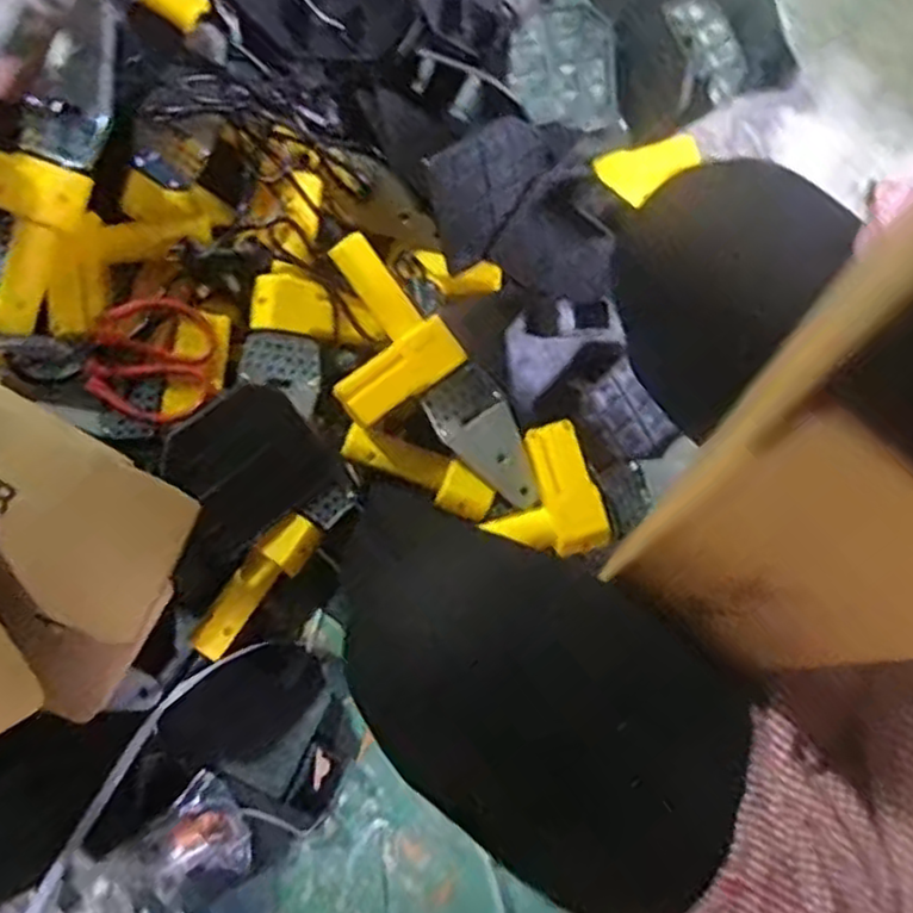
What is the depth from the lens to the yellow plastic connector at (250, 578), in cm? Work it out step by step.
Edges: (311, 521), (194, 651)
Physical span across the view ~ 15.5 cm
Span in the image = sqrt((311 - 194)**2 + (651 - 521)**2) = 175 px
Focal length ~ 820 px
Distance = focal length * physical span / span in the image = 820 * 15.5 / 175 = 72.6 cm
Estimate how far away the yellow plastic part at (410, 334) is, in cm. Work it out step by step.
Edges: (330, 250), (433, 387)
Physical span across the view ~ 14.9 cm
Span in the image = sqrt((433 - 330)**2 + (387 - 250)**2) = 171 px
Distance = focal length * physical span / span in the image = 820 * 14.9 / 171 = 71.5 cm
